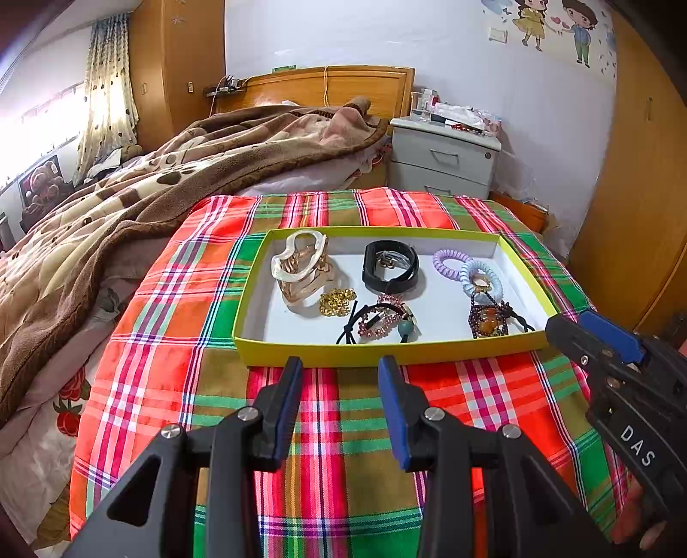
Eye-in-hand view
(1) Distance of the wooden headboard @ (x=351, y=86) from the lens in millimetres? Answer in a sentence.
Solution: The camera sees the wooden headboard @ (x=351, y=86) at a depth of 1053 mm.
(2) What's the range from the camera to the surface at (x=454, y=296) in millimetres? Answer in a sentence.
Solution: Looking through the camera, the surface at (x=454, y=296) is about 243 mm away.
(3) how much deeper in the frame is the surface at (x=319, y=132) than the surface at (x=113, y=284)
Give it in millimetres. Answer in a sentence.
Solution: The offset in depth of the surface at (x=319, y=132) relative to the surface at (x=113, y=284) is 572 mm.
(4) What distance separates the surface at (x=149, y=200) from the camera in millimetres? Answer in a sentence.
Solution: Measured from the camera, the surface at (x=149, y=200) is 466 mm away.
(5) which of the surface at (x=384, y=369) and the surface at (x=481, y=407) does the camera see from farther away
Answer in a sentence.
Solution: Between the surface at (x=481, y=407) and the surface at (x=384, y=369), the one that lies farther from the camera is the surface at (x=481, y=407).
(6) Depth of the surface at (x=494, y=287) from the viewer in millimetres? Answer in a sentence.
Solution: The z-distance from the camera to the surface at (x=494, y=287) is 251 mm.
